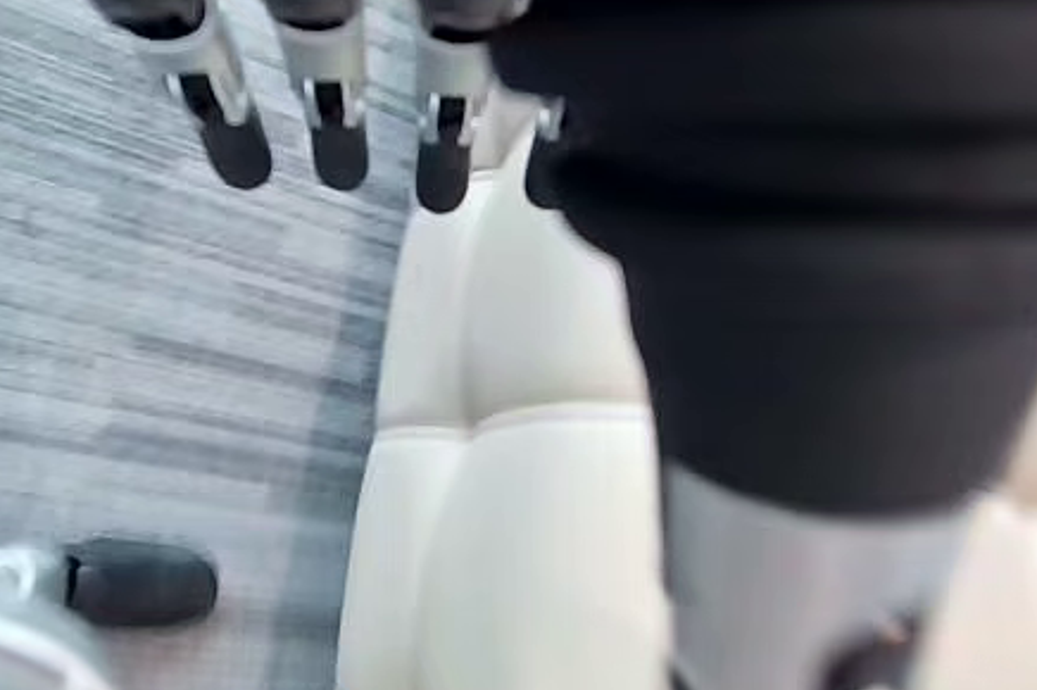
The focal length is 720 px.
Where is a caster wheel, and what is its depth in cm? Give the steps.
Pixel: (122, 581)
Endpoints: (67, 581), (217, 581)
Size in pixels = 217 - 67 = 150 px
True size: about 9.9 cm
Depth = focal length * true size / size in pixels = 720 * 9.9 / 150 = 47.5 cm
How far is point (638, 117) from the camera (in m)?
0.055
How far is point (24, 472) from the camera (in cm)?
51.0
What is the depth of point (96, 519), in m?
0.523
